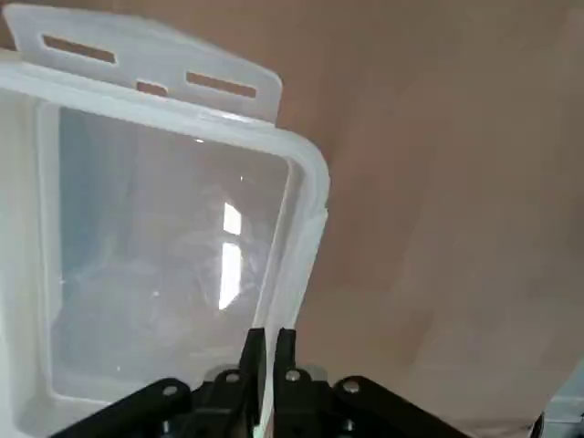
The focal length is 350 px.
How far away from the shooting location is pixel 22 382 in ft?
0.687

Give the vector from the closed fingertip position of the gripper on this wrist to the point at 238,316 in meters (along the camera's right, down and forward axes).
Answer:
(-0.042, 0.033, 0.169)

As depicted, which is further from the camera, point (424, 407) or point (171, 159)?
point (424, 407)

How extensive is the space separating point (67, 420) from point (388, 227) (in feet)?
0.915

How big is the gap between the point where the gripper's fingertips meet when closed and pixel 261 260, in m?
0.150

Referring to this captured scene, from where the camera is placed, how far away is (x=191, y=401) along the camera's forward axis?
105mm

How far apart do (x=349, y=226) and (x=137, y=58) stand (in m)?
0.201

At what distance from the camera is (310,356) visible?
1.195ft

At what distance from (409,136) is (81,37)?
0.771ft

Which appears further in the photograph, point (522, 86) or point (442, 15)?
point (522, 86)

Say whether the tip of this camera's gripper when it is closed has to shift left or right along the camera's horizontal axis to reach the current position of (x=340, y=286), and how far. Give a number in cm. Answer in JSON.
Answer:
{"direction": "right", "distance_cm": 5.3}

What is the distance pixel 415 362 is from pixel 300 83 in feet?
1.045

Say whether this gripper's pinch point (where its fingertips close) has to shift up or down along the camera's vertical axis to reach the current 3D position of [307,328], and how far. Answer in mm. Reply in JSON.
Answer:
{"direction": "down", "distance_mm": 52}

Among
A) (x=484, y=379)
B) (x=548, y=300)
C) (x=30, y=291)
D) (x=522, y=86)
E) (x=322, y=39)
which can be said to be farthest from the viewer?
(x=484, y=379)

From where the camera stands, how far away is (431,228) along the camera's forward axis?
320mm

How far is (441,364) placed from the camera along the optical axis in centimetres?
39.7

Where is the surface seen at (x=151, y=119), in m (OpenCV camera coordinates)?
(-0.060, -0.043, 0.149)

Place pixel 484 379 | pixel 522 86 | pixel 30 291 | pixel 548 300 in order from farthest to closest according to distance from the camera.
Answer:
1. pixel 484 379
2. pixel 548 300
3. pixel 522 86
4. pixel 30 291

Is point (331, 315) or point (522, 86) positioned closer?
point (522, 86)

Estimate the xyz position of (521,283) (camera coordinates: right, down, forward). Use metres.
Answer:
(0.236, 0.065, 0.363)

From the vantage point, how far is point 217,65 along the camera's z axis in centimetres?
23.8

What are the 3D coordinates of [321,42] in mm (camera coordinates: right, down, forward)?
(20, -124, 245)

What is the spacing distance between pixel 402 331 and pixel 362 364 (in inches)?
2.25

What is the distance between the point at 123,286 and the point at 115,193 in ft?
0.271

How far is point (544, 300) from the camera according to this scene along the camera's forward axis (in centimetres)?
37.8

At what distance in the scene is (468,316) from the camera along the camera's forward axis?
37.2cm

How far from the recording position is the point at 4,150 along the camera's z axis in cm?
17.2
